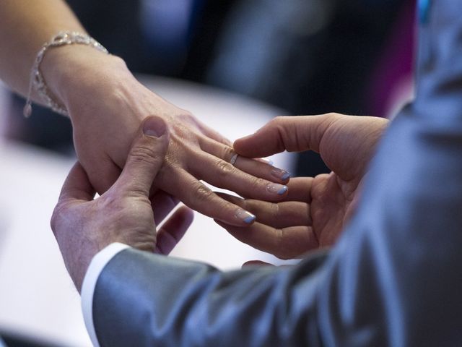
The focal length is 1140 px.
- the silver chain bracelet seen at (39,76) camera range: 74.6 cm
